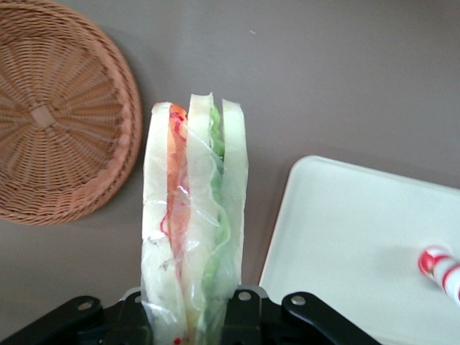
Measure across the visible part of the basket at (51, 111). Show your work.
Physical span ≈ 28.3 cm
Edges: (51, 2), (51, 223)
Span in pixels = 223 - 2 = 221 px
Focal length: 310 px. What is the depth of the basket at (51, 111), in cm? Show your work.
Distance from the camera = focal length · physical span / span in pixels = 310 · 28.3 / 221 = 39.7 cm
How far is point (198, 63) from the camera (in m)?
0.441
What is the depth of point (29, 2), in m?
0.378
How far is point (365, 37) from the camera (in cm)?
43.2
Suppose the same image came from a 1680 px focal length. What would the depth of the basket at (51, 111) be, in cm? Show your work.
Distance from the camera = focal length · physical span / span in pixels = 1680 · 28.3 / 221 = 215.1 cm
